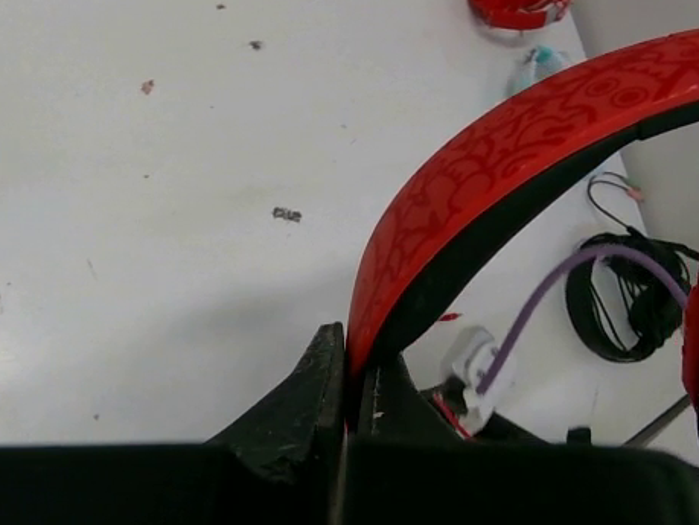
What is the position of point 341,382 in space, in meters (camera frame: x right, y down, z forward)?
(-0.001, 0.023, 0.113)

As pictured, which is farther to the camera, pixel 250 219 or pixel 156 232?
pixel 250 219

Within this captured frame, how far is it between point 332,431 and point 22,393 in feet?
1.344

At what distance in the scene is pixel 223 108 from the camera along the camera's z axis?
0.551 metres

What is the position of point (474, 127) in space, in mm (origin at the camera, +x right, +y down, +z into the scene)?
(24, -26, 113)

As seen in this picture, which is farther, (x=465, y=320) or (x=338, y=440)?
(x=465, y=320)

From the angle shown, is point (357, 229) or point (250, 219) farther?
point (357, 229)

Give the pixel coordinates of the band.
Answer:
[536,136]

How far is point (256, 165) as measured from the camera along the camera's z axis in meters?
0.556

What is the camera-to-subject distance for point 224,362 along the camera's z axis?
0.503 metres

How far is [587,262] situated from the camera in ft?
2.397

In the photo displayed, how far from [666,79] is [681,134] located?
0.822 m

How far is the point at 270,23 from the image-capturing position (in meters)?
0.596

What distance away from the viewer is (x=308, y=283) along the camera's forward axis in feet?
1.828

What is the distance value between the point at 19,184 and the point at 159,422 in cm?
20.5

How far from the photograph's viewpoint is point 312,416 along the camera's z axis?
91 millimetres

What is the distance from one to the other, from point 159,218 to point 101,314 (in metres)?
0.090

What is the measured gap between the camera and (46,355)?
1.440 ft
